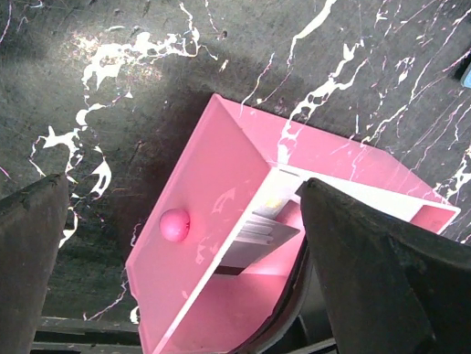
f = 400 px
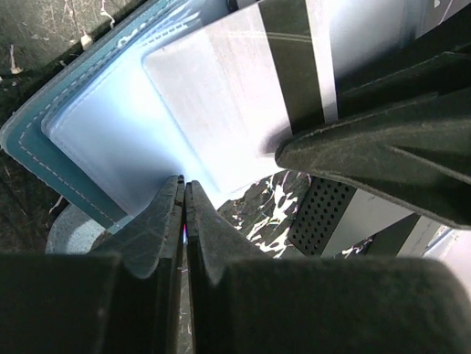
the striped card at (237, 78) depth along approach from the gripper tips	0.01 metres
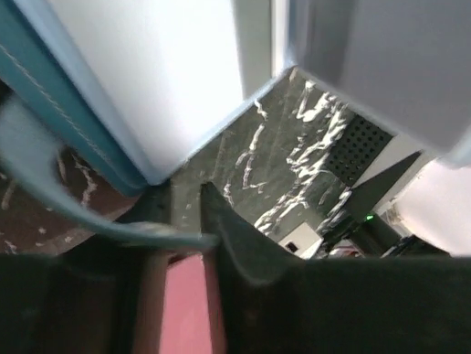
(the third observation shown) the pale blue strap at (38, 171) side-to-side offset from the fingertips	Left: 0.03 metres
